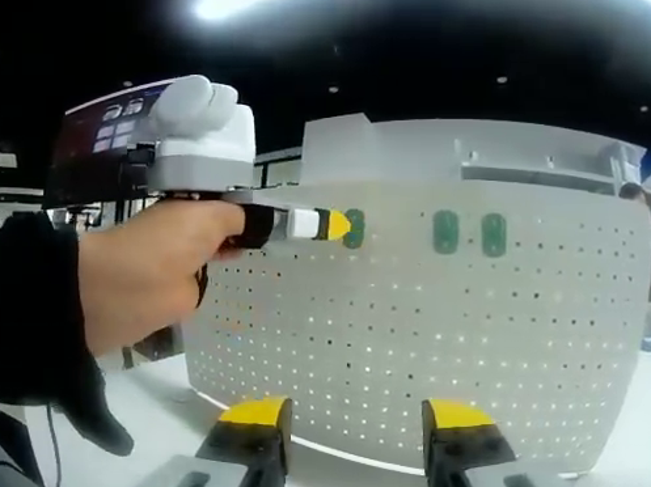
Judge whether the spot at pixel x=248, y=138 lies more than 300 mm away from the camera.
No
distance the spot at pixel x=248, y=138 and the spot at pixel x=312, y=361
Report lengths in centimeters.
27.6 cm
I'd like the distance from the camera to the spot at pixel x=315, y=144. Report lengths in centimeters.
309.3 cm
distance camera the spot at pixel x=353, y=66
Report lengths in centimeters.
222.4 cm
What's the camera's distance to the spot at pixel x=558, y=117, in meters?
1.858 m
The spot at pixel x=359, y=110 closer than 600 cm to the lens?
Yes
